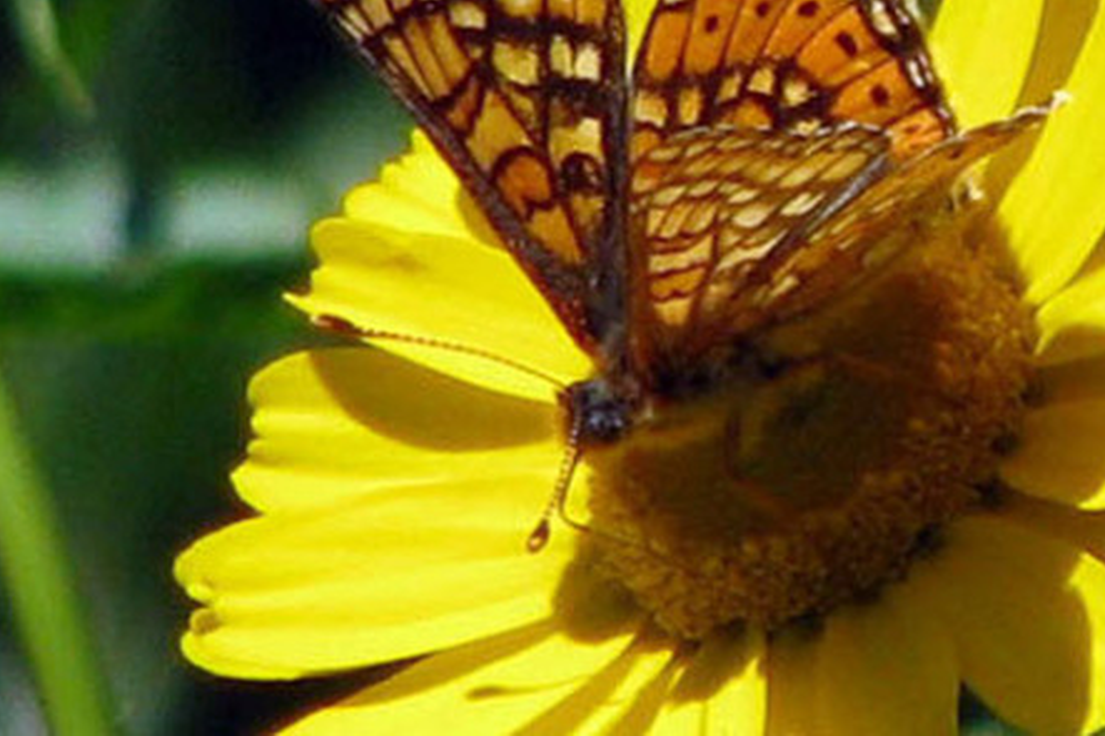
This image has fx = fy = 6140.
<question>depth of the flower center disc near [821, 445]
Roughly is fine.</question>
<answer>8 in</answer>
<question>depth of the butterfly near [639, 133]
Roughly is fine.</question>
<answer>8 in</answer>
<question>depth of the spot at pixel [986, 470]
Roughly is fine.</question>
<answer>8 in</answer>
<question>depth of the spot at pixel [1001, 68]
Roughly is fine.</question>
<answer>8 in</answer>
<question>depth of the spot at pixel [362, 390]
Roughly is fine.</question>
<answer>8 in</answer>
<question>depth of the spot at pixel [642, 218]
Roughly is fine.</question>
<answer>8 in</answer>
